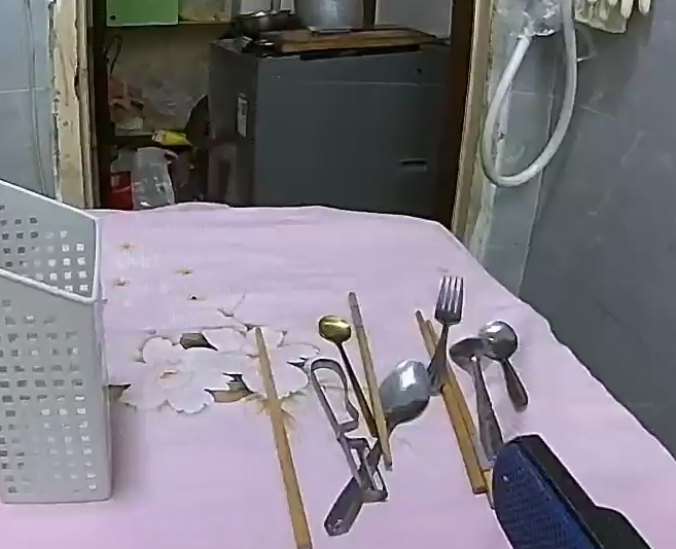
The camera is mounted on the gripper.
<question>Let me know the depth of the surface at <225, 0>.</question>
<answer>80.7 inches</answer>
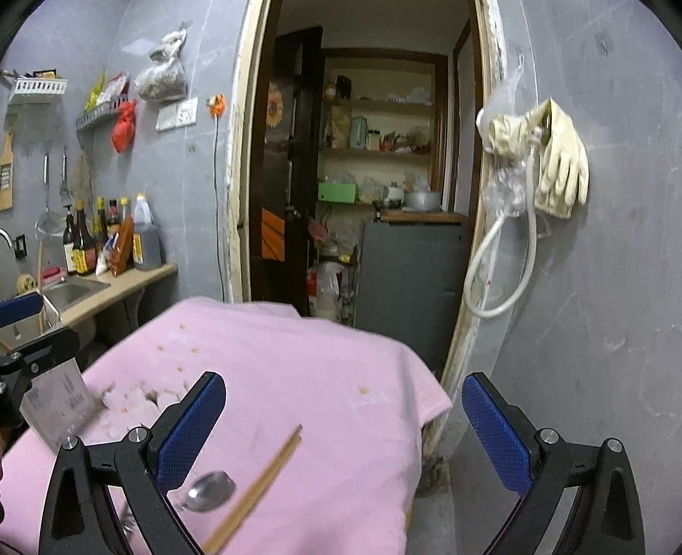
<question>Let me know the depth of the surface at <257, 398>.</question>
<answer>12.9 inches</answer>
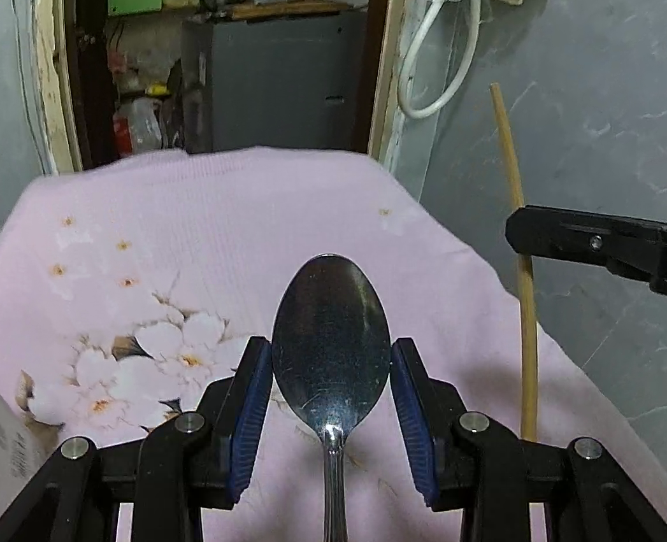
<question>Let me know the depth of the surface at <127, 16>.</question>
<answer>53.9 inches</answer>
